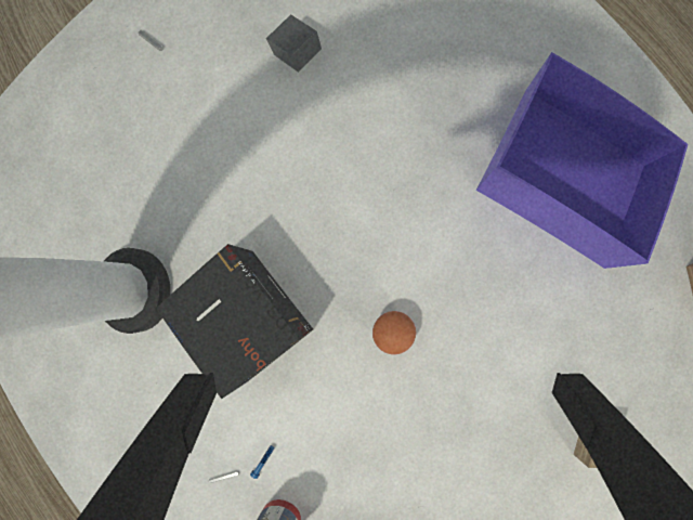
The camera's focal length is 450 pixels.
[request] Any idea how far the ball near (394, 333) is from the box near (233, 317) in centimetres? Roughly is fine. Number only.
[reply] 14
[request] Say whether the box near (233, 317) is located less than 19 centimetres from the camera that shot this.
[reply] No
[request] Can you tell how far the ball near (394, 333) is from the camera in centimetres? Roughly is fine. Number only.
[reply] 38
